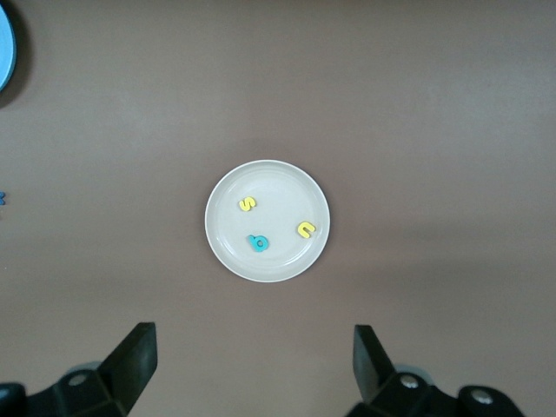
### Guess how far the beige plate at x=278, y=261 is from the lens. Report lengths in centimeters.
56.1

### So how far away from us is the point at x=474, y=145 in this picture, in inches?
21.0

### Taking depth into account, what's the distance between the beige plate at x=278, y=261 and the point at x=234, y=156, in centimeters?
18.6

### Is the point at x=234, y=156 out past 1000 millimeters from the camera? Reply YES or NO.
NO

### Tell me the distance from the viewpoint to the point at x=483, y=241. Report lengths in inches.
21.9

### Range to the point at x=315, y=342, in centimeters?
58.8

